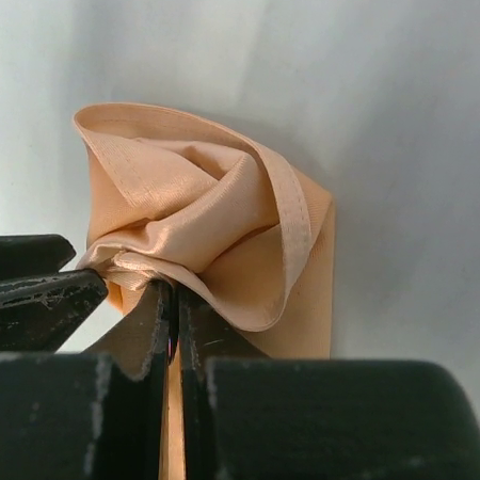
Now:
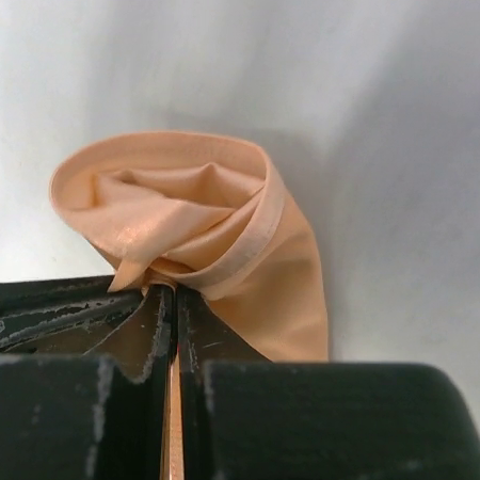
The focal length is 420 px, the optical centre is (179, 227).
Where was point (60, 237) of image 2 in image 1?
hidden
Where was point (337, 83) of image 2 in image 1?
[288, 71]
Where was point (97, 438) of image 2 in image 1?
on the gripper
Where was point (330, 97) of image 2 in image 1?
[283, 86]
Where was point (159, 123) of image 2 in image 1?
hidden
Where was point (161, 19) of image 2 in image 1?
[125, 33]
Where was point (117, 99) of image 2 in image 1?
hidden
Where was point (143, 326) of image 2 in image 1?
on the gripper
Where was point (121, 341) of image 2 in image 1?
on the gripper
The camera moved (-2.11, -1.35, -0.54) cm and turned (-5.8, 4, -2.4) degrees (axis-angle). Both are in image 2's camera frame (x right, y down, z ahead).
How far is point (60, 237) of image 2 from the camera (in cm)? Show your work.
In image 1: hidden, so can't triangulate
Estimated depth ~ 23.4 cm
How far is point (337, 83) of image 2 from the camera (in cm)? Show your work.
In image 1: (288, 71)
Lens distortion: small
Corrected for the turn = (288, 71) rotated by (5.8, -4, 2.4) degrees = (269, 28)
Disparity in x = 269 - 337 = -68 px
Pixels from centre = 269 - 179 = 90 px
Depth = (focal length * move right - pixels from centre * move ahead) / disparity = (420 * (-2.11) - 90 * (-0.54)) / (-68) = (-886.2 - (-48.6)) / (-68) = -837.6 / (-68) = 12.3 cm
